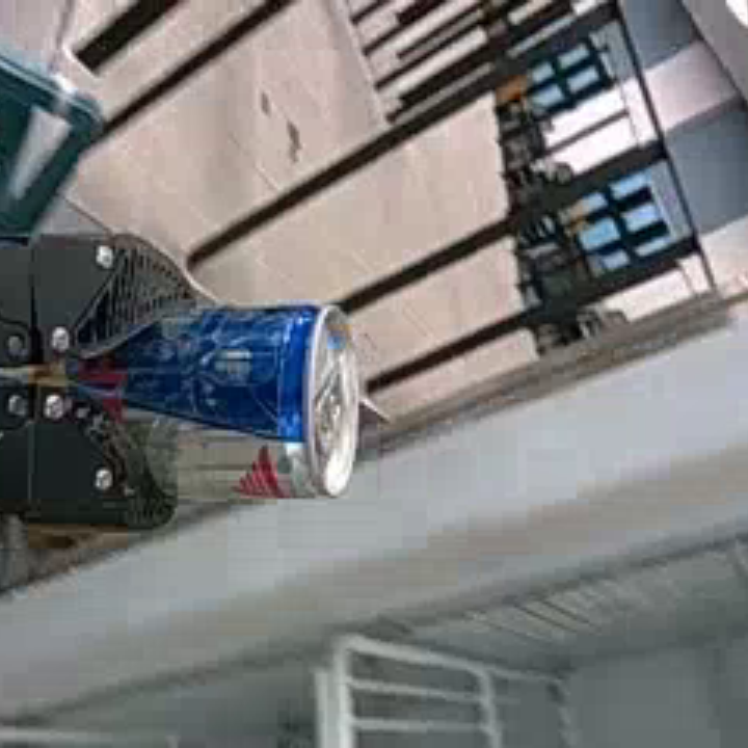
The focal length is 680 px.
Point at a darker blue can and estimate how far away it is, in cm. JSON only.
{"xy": [207, 369], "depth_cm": 14.6}
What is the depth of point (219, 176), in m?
1.44
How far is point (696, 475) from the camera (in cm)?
22.4
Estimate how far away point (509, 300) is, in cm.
342.7
